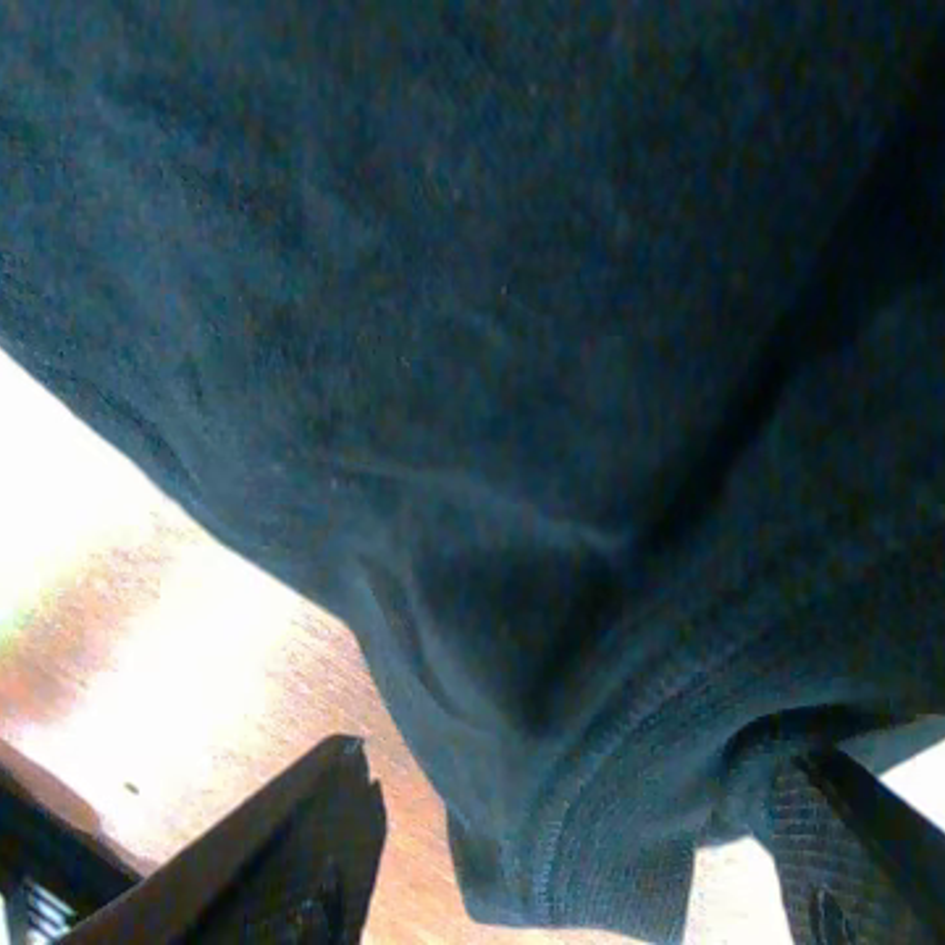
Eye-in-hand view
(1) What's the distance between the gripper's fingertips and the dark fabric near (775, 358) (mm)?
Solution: 52 mm
